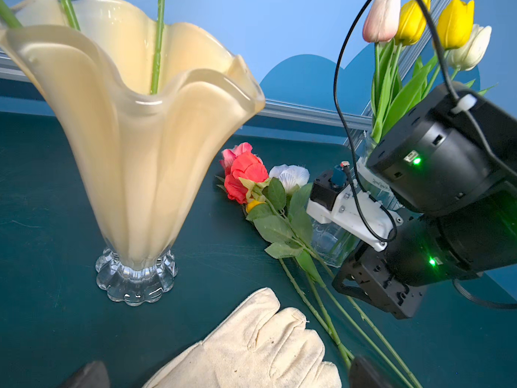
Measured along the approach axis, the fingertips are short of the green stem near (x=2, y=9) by 7 cm.
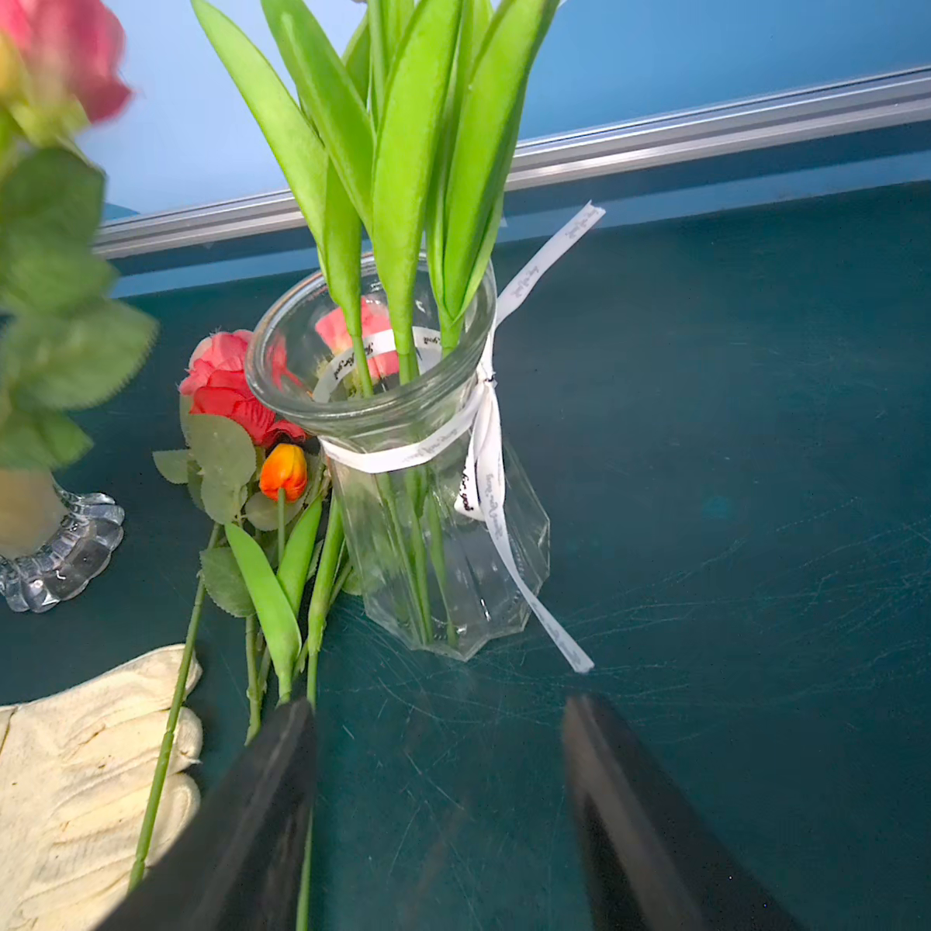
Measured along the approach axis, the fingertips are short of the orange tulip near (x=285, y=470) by 27 cm.
